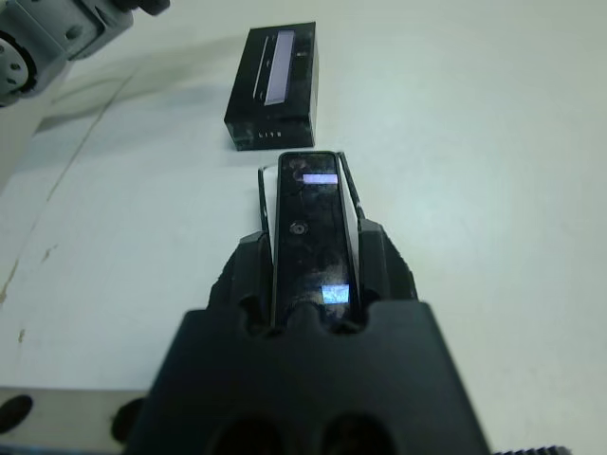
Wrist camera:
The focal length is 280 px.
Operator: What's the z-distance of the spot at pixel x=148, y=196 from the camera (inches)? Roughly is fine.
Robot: It's roughly 7 inches from the lens.
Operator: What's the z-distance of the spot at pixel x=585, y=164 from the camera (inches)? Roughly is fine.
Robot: The spot at pixel x=585, y=164 sits about 6 inches away.
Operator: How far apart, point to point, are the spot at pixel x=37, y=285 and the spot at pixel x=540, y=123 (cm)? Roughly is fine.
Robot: My estimate is 32 centimeters.
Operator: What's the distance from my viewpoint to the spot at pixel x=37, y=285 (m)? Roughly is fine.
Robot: The camera is 0.16 meters from the spot at pixel x=37, y=285.
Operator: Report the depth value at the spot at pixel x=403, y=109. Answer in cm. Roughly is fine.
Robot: Close to 20 centimeters.
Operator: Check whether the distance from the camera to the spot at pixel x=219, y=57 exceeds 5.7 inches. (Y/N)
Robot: Y
